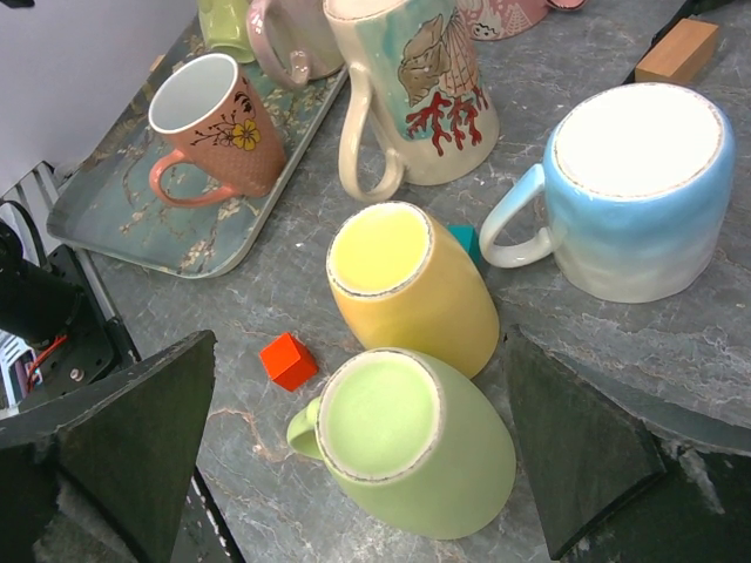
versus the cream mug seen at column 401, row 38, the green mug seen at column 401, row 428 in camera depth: closer
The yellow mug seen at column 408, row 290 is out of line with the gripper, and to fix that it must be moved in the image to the left.
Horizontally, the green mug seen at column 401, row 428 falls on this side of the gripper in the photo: right
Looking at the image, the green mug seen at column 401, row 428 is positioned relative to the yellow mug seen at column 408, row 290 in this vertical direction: down.
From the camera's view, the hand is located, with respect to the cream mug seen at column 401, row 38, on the left.
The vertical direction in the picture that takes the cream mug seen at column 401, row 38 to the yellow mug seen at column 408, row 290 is down.
